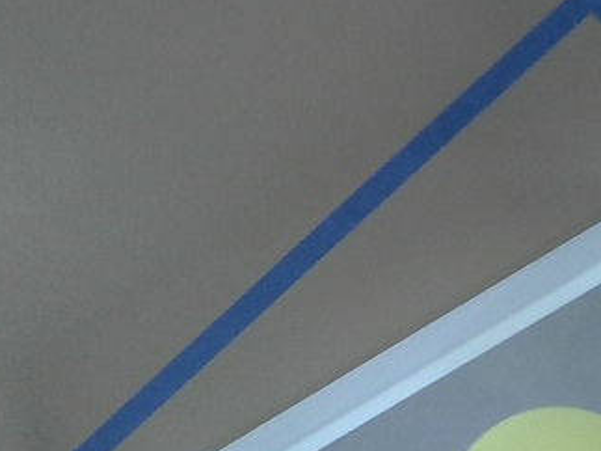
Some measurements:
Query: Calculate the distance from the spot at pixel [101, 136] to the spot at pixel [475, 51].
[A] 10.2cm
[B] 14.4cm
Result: [B]
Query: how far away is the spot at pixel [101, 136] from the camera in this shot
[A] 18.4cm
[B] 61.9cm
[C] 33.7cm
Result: [C]
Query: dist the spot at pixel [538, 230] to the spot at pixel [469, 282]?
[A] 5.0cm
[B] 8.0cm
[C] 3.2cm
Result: [C]
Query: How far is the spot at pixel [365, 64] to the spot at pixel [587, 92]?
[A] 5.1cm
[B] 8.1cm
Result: [B]
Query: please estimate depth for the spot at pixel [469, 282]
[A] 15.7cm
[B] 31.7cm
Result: [B]
